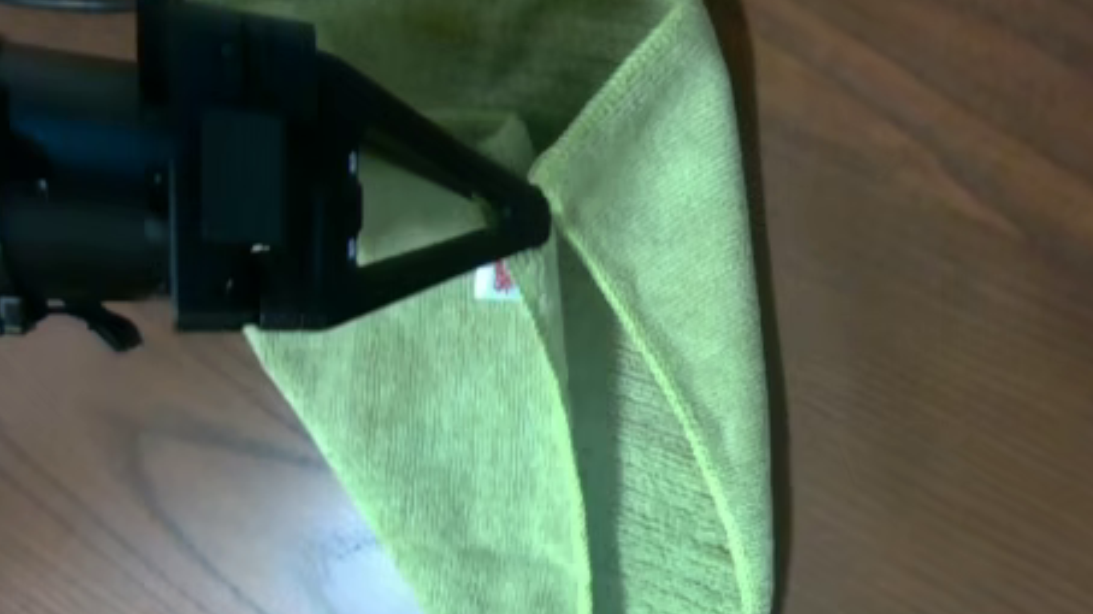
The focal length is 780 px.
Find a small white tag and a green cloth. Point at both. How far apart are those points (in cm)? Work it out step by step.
Small white tag: at (497, 287), depth ≈ 26.5 cm
Green cloth: at (540, 424), depth ≈ 27.3 cm
Difference in the image plane ≈ 4.9 cm
Depth difference = 27.3 − 26.5 = 0.8 cm
Distance = √(difference in the image plane² + depth difference²) = √(4.9² + 0.8²) = 5.0 cm
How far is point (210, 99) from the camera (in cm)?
14.8
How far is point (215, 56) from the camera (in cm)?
14.8
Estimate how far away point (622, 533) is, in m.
0.274
